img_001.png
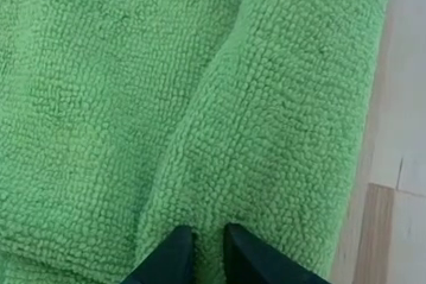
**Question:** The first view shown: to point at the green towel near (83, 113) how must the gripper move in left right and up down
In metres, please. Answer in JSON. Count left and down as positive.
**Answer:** {"left_m": 0.036, "down_m": -0.033}

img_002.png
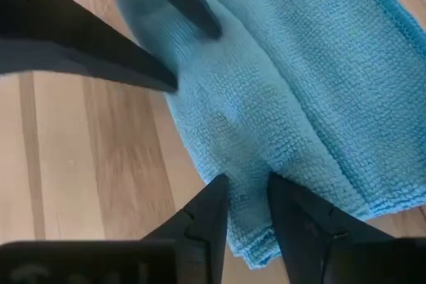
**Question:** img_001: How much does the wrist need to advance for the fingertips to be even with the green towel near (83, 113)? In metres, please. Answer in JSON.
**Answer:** {"value_m": 0.019}

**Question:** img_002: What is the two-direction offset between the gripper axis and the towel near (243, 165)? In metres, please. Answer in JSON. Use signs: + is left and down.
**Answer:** {"left_m": 0.002, "down_m": -0.006}

